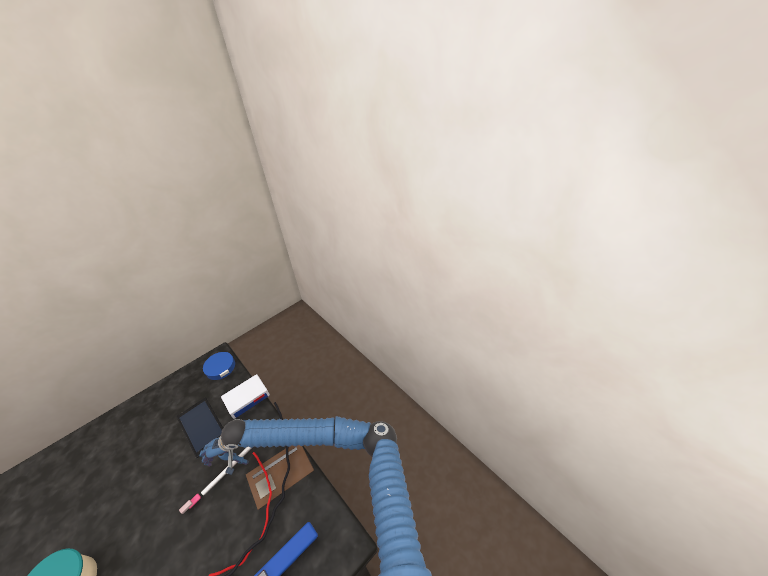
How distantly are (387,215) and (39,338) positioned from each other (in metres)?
1.977

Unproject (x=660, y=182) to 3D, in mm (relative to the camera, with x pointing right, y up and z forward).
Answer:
(566, 216, 664)

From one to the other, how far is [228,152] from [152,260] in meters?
0.789

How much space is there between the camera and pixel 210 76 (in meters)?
1.706

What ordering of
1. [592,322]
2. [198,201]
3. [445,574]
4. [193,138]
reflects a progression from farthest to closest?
1. [198,201]
2. [193,138]
3. [445,574]
4. [592,322]

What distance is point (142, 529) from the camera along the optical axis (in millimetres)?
1119

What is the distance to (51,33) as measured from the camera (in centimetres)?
128.7

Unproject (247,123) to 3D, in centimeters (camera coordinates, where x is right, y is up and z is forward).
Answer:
(-81.6, 98.3, 193.8)

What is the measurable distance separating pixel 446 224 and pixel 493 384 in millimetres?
755

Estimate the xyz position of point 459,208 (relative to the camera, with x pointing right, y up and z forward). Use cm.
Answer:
(25.2, 26.6, 108.4)

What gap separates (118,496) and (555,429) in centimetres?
167.2

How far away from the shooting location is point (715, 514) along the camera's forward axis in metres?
0.947

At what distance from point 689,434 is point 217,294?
2529mm

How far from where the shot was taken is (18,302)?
1606mm

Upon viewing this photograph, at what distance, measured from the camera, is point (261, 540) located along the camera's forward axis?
1.070 m

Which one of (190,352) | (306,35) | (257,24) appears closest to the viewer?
(306,35)

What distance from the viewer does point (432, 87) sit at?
0.936 metres

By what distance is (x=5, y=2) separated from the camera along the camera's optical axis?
3.881 ft

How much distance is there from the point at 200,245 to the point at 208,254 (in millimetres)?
84

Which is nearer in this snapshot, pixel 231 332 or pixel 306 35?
pixel 306 35

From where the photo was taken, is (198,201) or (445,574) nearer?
(445,574)

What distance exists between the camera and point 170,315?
7.135ft

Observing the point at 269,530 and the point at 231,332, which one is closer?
the point at 269,530
